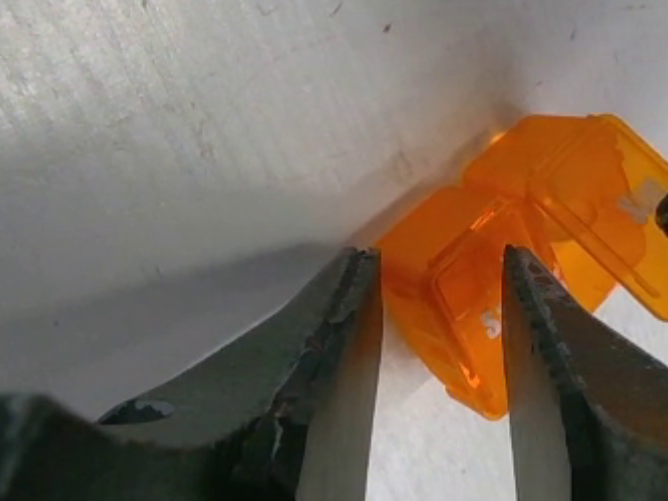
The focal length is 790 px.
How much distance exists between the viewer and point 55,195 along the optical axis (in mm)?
127

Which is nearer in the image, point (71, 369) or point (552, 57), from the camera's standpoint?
point (71, 369)

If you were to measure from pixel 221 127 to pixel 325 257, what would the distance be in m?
0.033

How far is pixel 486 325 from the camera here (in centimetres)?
14.9

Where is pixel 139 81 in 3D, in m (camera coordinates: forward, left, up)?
(0.130, 0.031, 0.027)

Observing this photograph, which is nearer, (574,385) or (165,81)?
(574,385)

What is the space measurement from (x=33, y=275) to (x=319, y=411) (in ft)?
0.212

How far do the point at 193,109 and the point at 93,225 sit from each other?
2.5 centimetres

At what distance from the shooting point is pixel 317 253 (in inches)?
6.07

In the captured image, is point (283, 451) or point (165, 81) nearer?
point (283, 451)

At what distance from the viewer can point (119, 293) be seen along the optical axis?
13.6cm

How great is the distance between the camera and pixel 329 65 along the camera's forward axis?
0.481 ft

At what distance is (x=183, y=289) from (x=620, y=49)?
12.2 cm

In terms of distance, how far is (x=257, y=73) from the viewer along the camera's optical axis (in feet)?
0.458

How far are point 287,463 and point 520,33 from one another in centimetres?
12.9

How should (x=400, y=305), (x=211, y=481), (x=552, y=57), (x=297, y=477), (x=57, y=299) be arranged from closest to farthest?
(x=211, y=481), (x=297, y=477), (x=57, y=299), (x=400, y=305), (x=552, y=57)

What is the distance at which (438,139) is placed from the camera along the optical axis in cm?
16.4

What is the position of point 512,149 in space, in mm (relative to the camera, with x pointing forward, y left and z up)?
(164, -38, 21)

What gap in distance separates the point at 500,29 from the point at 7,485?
0.152 m

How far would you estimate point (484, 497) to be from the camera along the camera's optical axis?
19.3 cm

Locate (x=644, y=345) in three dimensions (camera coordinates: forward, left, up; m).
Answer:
(0.217, -0.088, -0.027)

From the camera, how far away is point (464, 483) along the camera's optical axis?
18.8 cm

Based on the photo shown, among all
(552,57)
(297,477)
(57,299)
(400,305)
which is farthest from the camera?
(552,57)
